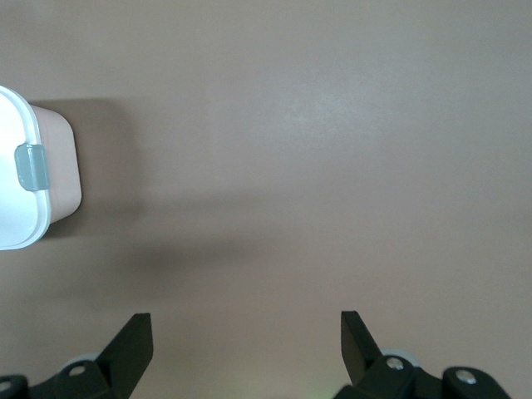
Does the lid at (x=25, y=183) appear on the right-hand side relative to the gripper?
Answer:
no
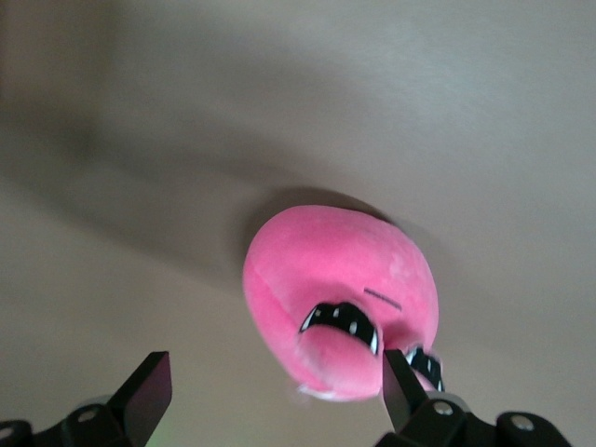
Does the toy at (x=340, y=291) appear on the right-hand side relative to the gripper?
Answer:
yes
